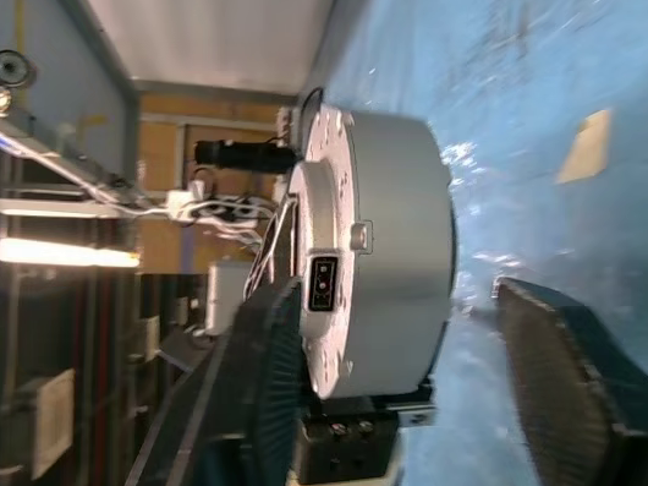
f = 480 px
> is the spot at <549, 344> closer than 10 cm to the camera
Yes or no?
yes
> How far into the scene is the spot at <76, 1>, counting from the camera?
approx. 80.7 cm
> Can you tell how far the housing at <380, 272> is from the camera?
approx. 9.4 cm
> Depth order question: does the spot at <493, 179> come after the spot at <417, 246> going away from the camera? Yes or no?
yes
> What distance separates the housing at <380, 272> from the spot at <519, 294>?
approx. 2.6 cm
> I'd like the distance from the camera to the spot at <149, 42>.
approx. 95.5 cm
